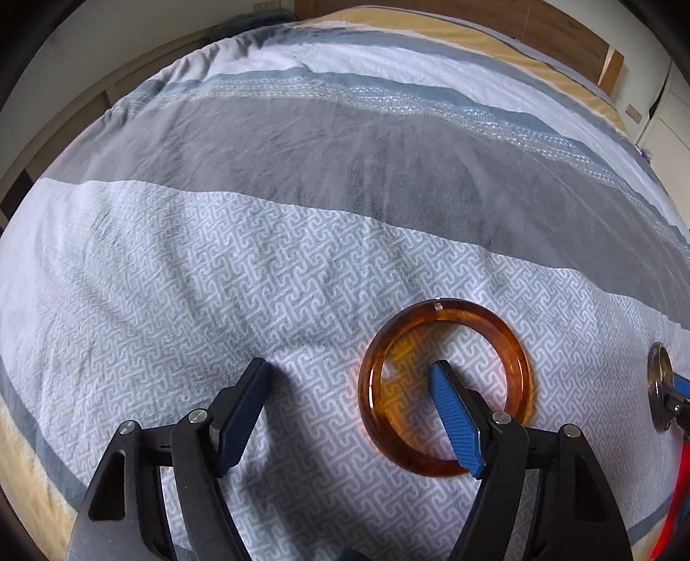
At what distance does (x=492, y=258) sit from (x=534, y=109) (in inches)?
14.67

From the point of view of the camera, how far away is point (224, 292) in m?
0.104

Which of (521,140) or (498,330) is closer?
(498,330)

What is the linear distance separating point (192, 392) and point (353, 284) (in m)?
0.079

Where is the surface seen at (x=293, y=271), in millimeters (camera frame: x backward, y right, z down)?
(-111, -24, -10)

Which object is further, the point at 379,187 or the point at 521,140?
the point at 521,140

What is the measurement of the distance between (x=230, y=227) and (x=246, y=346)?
0.062 metres

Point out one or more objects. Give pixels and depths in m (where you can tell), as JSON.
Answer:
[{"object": "amber bangle", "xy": [371, 389]}, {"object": "wooden headboard", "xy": [559, 26]}, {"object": "striped bedspread", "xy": [302, 151], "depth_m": 0.153}]

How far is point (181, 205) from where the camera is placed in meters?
0.125

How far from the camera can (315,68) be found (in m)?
0.260

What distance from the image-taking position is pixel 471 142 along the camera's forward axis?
179 millimetres

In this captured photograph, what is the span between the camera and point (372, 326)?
0.102 meters

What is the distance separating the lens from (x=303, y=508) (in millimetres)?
70

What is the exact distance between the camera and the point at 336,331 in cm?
10.0

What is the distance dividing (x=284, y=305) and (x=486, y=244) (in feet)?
0.343

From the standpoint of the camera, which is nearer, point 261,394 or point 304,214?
point 261,394

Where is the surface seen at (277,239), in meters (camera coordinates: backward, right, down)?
(-0.118, -0.034, -0.025)

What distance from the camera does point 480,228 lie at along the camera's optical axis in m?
0.131
